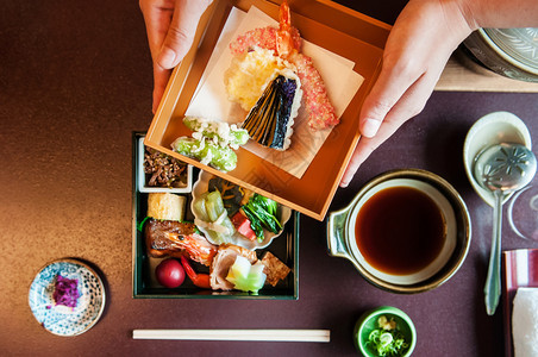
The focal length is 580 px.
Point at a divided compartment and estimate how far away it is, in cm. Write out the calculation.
Location: (188, 288)
Edge pixels: (132, 236), (298, 279)
Span in pixels = √((298 - 132)² + (279 - 236)²) = 171 px
Actual span ≈ 19.6 cm
Distance = focal length × actual span / span in pixels = 580 × 19.6 / 171 = 66.5 cm
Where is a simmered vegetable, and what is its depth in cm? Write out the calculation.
Location: (213, 217)
Edge pixels: (202, 194), (226, 242)
Span in pixels = √((226 - 202)² + (242 - 194)²) = 54 px
Actual span ≈ 6.0 cm
Distance = focal length × actual span / span in pixels = 580 × 6.0 / 54 = 64.4 cm
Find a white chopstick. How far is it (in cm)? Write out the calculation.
Location: (237, 334)
Edge pixels: (132, 334), (330, 334)
Span in pixels = 330 - 132 = 198 px
Actual span ≈ 23.2 cm
Distance = focal length × actual span / span in pixels = 580 × 23.2 / 198 = 68.0 cm
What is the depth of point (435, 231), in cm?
66.9
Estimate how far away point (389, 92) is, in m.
0.56
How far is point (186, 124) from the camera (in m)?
0.60
